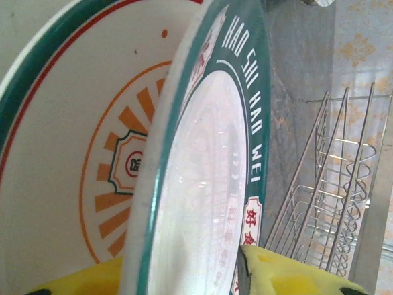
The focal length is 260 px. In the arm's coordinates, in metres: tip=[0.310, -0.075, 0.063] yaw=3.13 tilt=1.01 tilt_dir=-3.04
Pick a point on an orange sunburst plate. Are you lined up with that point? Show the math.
Orange sunburst plate: at (66, 161)
Where the gripper would land, going straight down: (126, 227)
Offset right in the picture ~ -0.019 m
Offset up in the picture ~ 0.037 m
Picture right, in the arm's axes = (cos(yaw), sin(yaw)) = (cos(3.13), sin(3.13)) = (-1.000, 0.012)
Picture up, in the arm's axes = (-sin(yaw), cos(yaw)) = (-0.012, -1.000)
Move = offset right * picture right + offset up * picture up = -0.019 * (-1.000, 0.012) + 0.037 * (-0.012, -1.000) = (0.019, -0.037) m
New position = tip + move = (0.310, -0.075) + (0.019, -0.037) = (0.329, -0.112) m
Distance to move = sqrt(0.019**2 + (-0.037)**2) = 0.042 m
Lined up (within 0.02 m)? 0.042 >= 0.02, so no
